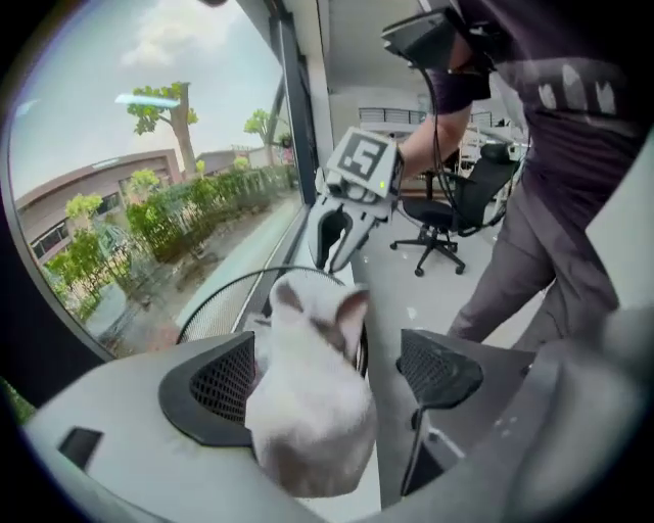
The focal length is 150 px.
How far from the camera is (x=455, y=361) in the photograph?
41 mm

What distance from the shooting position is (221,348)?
0.153 ft

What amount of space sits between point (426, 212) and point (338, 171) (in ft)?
2.97

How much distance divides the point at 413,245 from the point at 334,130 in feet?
5.74

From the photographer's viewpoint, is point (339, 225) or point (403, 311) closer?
point (339, 225)

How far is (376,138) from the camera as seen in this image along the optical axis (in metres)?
0.14

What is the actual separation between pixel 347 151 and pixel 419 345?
0.20 metres

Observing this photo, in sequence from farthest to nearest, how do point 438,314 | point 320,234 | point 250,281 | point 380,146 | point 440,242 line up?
point 440,242, point 438,314, point 250,281, point 320,234, point 380,146

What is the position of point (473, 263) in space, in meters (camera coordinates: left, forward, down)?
(-1.200, 1.011, 0.019)

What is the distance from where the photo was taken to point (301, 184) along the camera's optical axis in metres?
1.30

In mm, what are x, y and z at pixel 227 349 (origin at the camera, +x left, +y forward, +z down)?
(40, 48, 35)

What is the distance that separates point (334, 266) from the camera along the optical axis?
21.4 centimetres

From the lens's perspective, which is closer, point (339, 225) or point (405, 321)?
point (339, 225)

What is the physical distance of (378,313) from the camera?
0.86 meters

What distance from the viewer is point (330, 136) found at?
1694 millimetres

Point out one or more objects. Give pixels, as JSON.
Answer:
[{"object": "cloth", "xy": [308, 408]}]

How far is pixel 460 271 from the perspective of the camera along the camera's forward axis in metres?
0.94

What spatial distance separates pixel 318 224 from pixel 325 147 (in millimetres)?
2140
